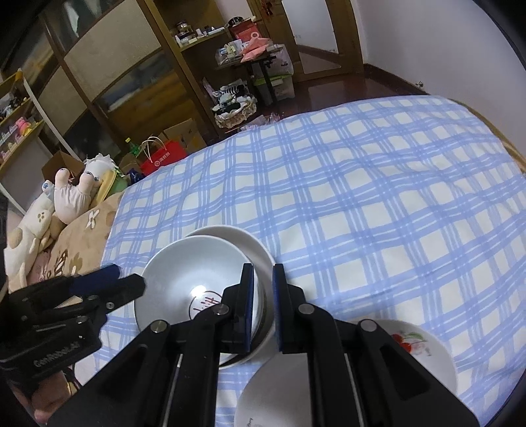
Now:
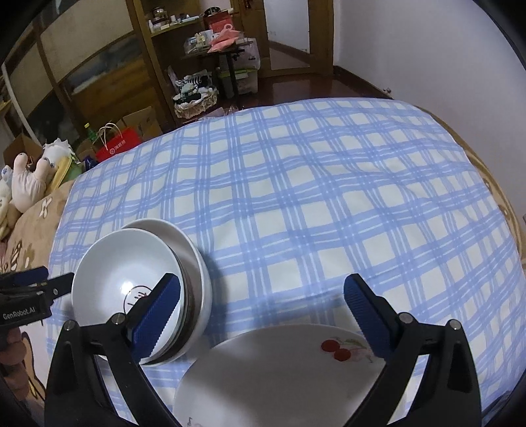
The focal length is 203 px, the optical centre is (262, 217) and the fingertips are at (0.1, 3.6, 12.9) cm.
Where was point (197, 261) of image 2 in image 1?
[269, 264]
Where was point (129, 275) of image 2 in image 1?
[196, 281]
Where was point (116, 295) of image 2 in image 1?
[183, 301]
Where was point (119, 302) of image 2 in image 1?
[185, 308]
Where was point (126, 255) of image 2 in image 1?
[194, 262]
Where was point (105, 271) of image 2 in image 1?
[171, 278]
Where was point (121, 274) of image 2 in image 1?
[188, 281]
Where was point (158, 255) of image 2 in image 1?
[229, 261]
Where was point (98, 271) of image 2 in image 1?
[164, 278]
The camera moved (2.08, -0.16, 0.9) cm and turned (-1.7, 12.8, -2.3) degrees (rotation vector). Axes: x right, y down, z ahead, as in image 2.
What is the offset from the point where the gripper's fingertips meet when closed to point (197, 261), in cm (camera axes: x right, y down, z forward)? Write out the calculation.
Same point in image 1: (269, 264)
Lens distortion: too large to triangulate
Depth ≈ 15.0 cm
Right of the camera ≈ -5.1 cm
Down from the camera ≈ 3.4 cm
Offset = (right, down, depth) - fingertips = (-5.1, 3.4, 15.0) - (0.1, 3.6, 12.9) = (-5.2, -0.2, 2.1) cm
Is that point where the fingertips would close? no
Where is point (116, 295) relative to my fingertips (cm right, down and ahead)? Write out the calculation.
Same point in image 1: (183, 301)
Lens distortion: too large to triangulate
Depth ≈ 15.2 cm
Right of the camera ≈ -14.4 cm
Down from the camera ≈ 7.7 cm
Offset = (right, down, depth) - fingertips = (-14.4, 7.7, 15.2) - (0.1, 3.6, 12.9) = (-14.5, 4.1, 2.3) cm
Is that point where the fingertips would close? no
